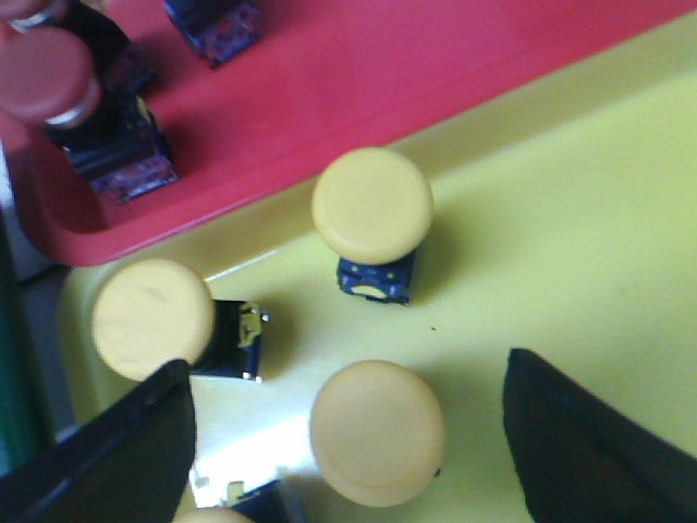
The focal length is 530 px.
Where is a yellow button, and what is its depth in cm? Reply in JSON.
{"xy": [376, 433], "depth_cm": 15.0}
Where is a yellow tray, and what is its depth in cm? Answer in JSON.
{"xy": [588, 218], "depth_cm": 23.6}
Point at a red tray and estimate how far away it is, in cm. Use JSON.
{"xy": [359, 76], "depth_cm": 27.0}
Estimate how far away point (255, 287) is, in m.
0.244
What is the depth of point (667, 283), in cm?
22.4
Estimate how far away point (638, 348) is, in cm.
21.8
